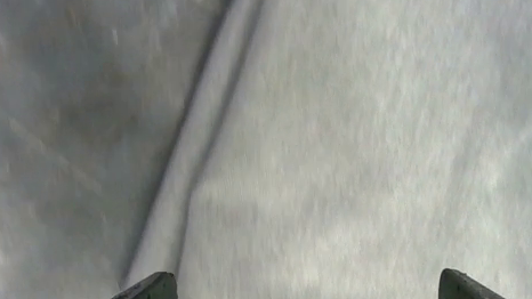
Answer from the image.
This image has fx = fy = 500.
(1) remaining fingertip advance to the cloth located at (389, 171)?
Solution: 10.1 cm.
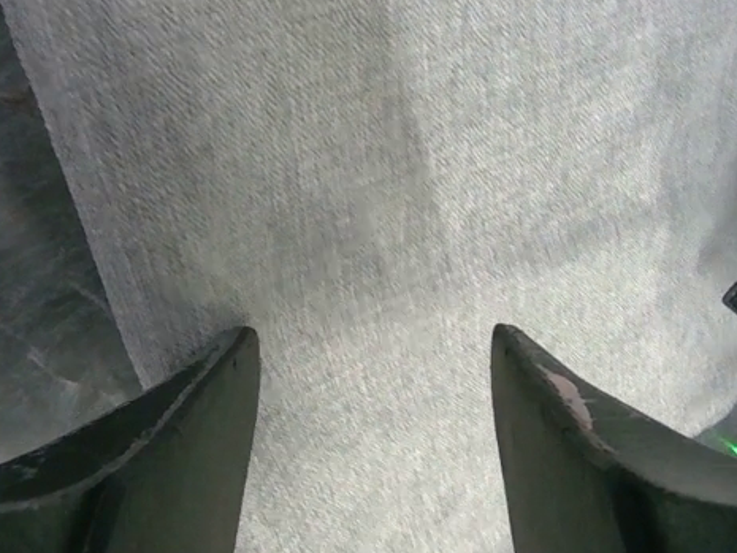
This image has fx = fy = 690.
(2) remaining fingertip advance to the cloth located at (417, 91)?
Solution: 4.8 cm.
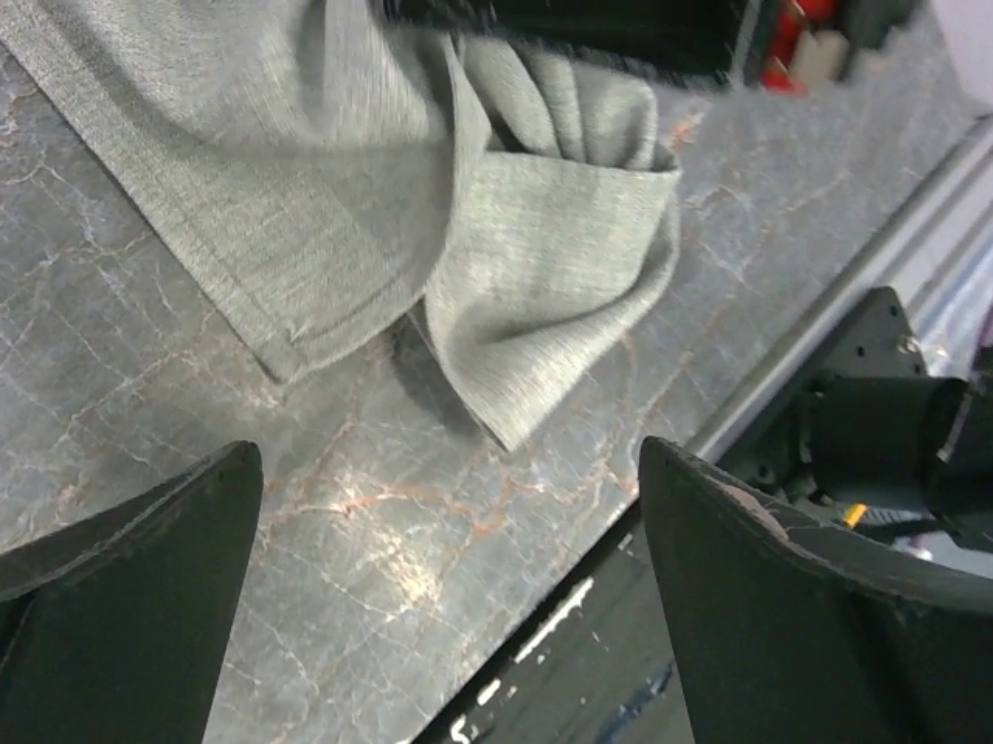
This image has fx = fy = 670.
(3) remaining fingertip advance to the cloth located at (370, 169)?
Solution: 12.1 cm.
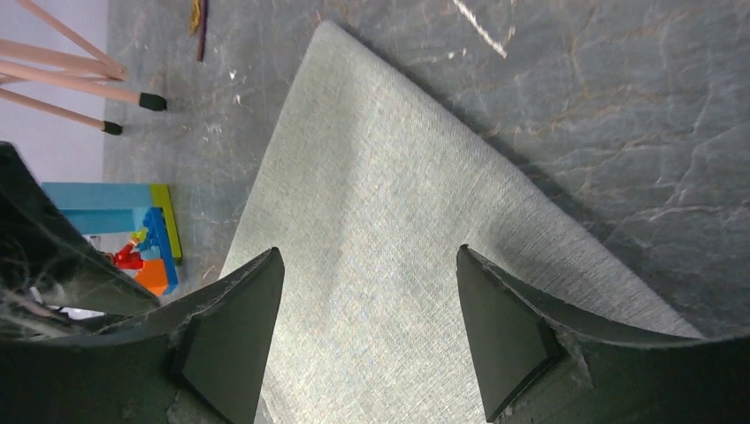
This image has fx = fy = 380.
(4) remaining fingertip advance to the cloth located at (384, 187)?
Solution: 6.4 cm.
